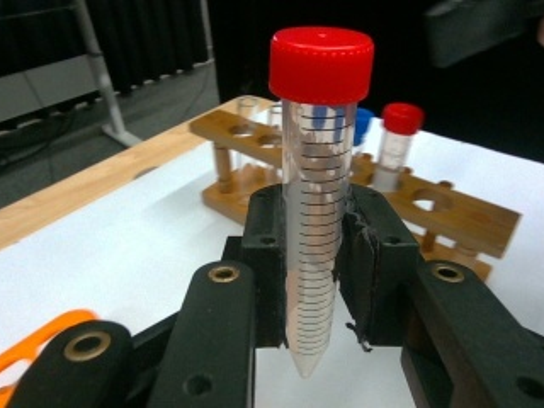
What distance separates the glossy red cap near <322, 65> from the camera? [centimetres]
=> 6
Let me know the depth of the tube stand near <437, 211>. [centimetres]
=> 21
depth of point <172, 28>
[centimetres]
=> 227
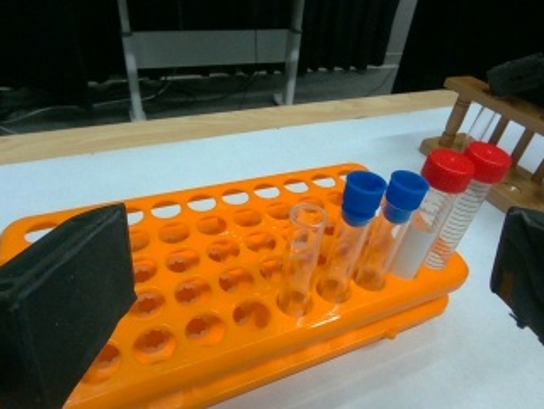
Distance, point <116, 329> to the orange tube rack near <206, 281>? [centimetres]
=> 5
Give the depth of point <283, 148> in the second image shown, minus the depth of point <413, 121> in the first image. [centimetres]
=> 20
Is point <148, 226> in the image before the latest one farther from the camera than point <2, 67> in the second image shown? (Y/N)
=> N
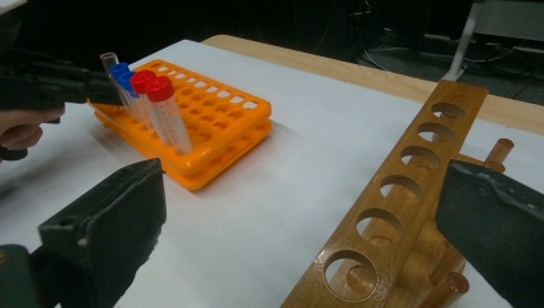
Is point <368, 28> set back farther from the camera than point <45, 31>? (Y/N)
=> Y
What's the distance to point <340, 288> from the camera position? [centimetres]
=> 19
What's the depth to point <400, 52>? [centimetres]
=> 182
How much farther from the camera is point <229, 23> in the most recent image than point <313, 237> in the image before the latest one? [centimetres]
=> 142
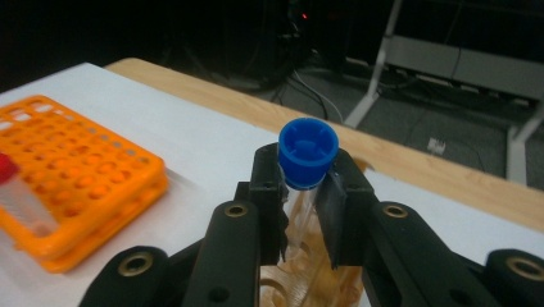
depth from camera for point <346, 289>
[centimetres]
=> 22
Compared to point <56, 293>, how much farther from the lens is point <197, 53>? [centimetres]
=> 137
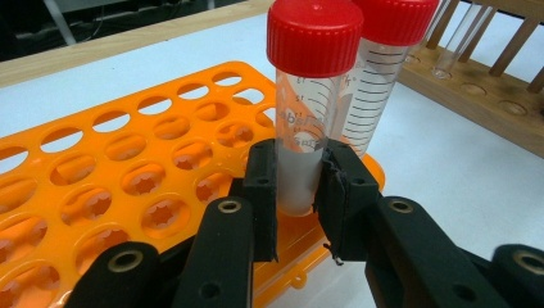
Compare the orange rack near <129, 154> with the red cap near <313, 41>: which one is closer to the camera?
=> red cap
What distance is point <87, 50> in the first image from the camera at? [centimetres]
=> 152
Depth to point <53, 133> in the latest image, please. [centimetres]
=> 13
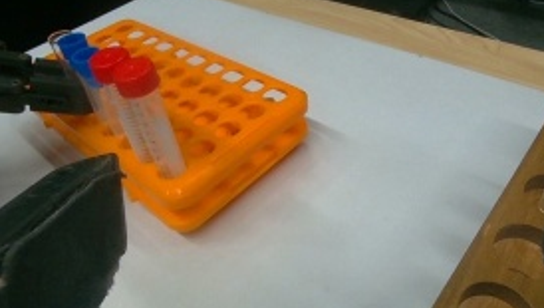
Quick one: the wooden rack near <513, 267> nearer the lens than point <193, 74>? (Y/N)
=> Y
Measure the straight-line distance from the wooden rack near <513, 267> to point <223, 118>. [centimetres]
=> 20
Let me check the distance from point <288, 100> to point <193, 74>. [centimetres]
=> 9
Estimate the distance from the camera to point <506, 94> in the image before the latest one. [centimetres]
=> 22
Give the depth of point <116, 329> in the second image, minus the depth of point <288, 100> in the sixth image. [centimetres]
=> -13
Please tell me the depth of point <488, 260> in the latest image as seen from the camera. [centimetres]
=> 15
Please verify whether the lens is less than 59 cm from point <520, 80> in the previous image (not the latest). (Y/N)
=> Y
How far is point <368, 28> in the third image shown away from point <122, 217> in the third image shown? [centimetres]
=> 205
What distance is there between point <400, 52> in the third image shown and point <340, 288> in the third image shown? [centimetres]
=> 197
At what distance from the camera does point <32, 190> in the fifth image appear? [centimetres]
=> 11
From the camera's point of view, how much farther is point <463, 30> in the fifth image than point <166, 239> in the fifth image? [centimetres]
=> 13
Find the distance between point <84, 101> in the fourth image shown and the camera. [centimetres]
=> 45
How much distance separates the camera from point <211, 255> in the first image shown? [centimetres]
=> 30
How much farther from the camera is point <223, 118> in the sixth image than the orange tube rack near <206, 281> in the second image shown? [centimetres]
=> 10
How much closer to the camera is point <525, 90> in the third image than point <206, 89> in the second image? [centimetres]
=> 68
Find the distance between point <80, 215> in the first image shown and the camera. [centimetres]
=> 35
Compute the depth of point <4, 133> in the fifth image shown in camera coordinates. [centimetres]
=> 20
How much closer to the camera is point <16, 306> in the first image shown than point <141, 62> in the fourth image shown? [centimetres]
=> 33
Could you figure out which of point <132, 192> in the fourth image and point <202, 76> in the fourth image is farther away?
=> point <202, 76> in the fourth image
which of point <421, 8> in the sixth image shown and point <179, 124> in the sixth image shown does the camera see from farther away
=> point <421, 8> in the sixth image shown
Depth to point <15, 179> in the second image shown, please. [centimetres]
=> 32
